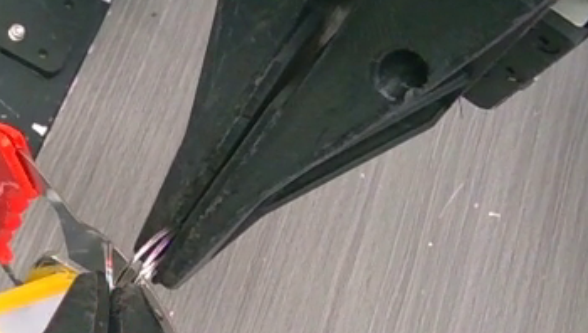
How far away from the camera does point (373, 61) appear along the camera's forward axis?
0.408 ft

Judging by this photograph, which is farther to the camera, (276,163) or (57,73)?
(57,73)

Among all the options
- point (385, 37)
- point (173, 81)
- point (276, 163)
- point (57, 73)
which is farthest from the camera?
point (173, 81)

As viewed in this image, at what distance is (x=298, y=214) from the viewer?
52.0 centimetres

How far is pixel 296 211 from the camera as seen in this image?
520mm

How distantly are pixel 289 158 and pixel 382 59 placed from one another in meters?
0.027

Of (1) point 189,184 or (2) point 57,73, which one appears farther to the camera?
(2) point 57,73

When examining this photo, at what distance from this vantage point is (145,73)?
0.487 metres

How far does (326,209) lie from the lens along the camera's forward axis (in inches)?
20.98

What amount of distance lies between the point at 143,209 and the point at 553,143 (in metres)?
0.361

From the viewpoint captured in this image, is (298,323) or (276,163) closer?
(276,163)

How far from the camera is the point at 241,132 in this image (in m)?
0.143

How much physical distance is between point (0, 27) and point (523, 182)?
42.1cm

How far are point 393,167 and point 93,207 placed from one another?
23.4 cm

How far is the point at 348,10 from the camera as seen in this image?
12.9 cm

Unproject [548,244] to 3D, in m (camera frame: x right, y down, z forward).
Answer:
(0.194, 0.063, 0.628)

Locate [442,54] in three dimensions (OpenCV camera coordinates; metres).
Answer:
(0.021, -0.016, 0.117)

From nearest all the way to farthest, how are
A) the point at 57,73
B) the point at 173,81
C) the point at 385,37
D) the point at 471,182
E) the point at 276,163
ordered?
the point at 385,37, the point at 276,163, the point at 57,73, the point at 173,81, the point at 471,182

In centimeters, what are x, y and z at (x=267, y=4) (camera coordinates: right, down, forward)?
(-0.5, -2.7, 12.7)

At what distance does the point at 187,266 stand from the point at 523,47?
0.080 m

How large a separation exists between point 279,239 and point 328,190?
0.180 ft

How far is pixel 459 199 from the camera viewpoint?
0.594 metres

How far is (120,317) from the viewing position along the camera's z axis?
0.115 meters
